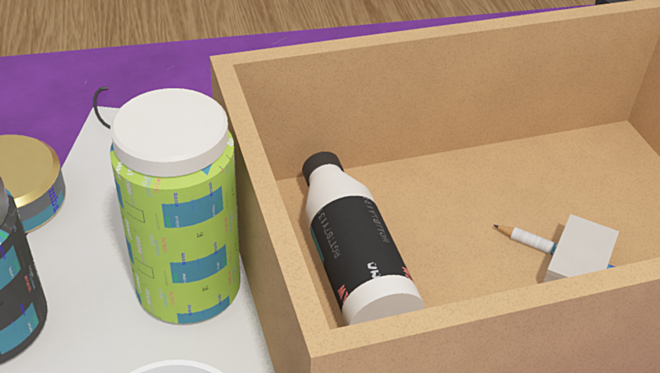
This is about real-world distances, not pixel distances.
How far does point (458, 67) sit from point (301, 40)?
22.6 cm

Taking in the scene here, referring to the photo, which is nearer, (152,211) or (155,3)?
(152,211)

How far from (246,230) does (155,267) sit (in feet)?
0.217

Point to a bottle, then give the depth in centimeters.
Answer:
(355, 245), 53.3 centimeters

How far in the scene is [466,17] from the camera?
847 mm

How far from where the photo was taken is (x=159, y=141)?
0.454 meters

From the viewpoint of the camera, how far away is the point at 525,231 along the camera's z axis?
60.6 cm

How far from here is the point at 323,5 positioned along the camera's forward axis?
213.8 centimetres

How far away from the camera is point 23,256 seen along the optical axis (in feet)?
1.610

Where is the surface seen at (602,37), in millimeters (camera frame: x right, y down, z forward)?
(217, -119, 647)

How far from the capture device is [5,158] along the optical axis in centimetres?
60.7

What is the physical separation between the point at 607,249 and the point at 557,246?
3.5cm

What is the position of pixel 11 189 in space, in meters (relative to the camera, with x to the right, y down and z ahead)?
(-0.229, 0.003, 0.583)

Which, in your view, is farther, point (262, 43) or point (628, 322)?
point (262, 43)

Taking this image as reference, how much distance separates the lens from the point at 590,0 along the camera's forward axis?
2.214m

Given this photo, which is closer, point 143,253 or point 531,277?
point 143,253

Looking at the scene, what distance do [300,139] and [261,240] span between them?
0.531ft

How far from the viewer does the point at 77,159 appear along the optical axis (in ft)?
2.169
